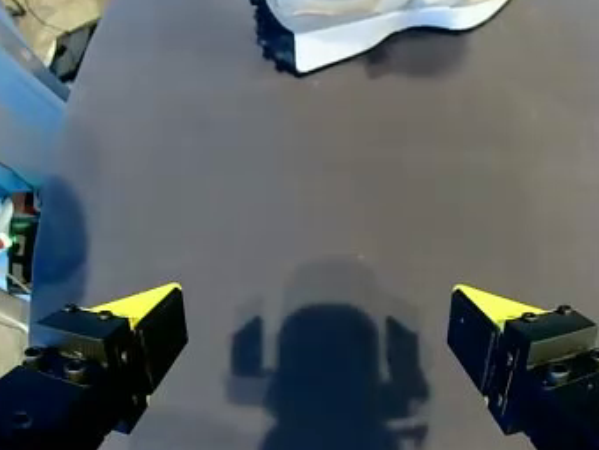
The point at (539, 173) nearer to the lens than the point at (129, 41)? -> Yep.
The point at (386, 272) nearer to the lens than the point at (247, 27)? -> Yep.
what depth is the point at (159, 150) at
[inches] -> 11.4 inches.
